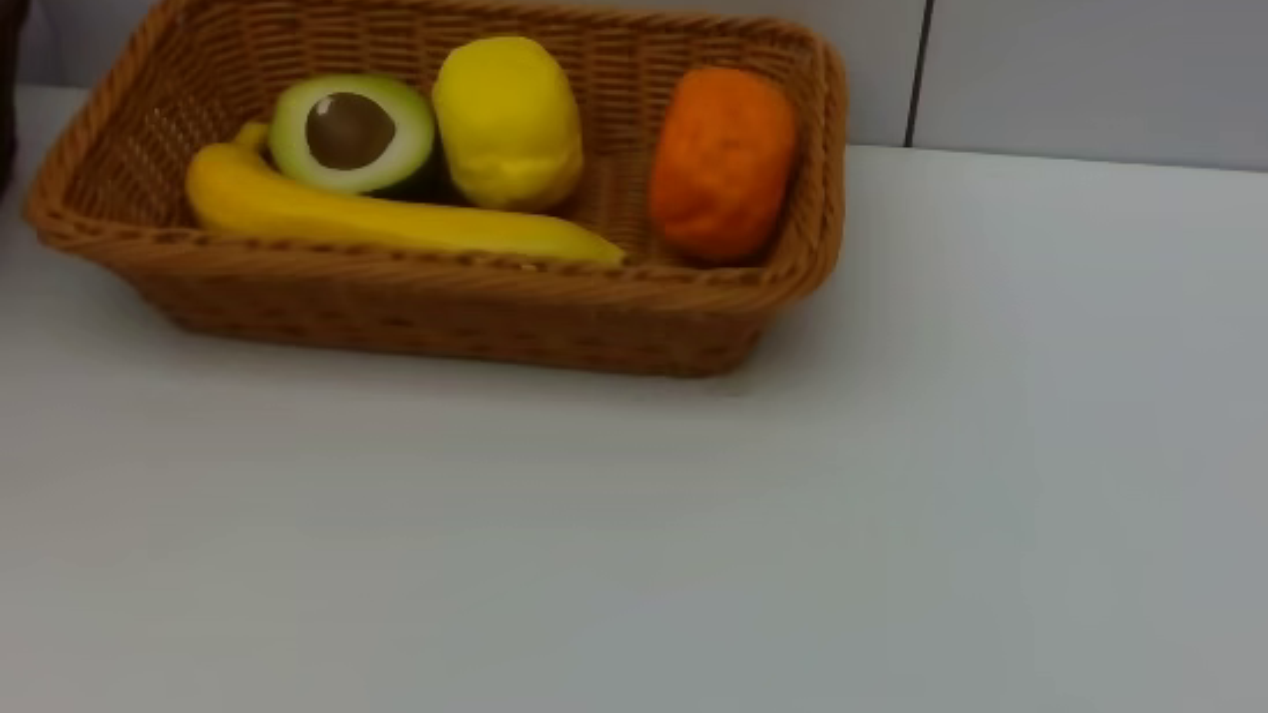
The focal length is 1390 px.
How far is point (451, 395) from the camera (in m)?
0.55
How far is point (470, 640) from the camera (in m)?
0.47
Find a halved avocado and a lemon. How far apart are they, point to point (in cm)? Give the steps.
Halved avocado: pixel (352, 132), depth ≈ 55.8 cm
Lemon: pixel (504, 98), depth ≈ 55.1 cm
Gap across the image ≈ 6.3 cm
Depth gap = 55.8 − 55.1 = 0.7 cm
Distance = √(gap across the image² + depth gap²) = √(6.3² + 0.7²) = 6.3 cm
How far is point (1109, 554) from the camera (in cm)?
50.4
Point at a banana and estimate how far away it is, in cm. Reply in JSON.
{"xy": [239, 194], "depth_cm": 54.2}
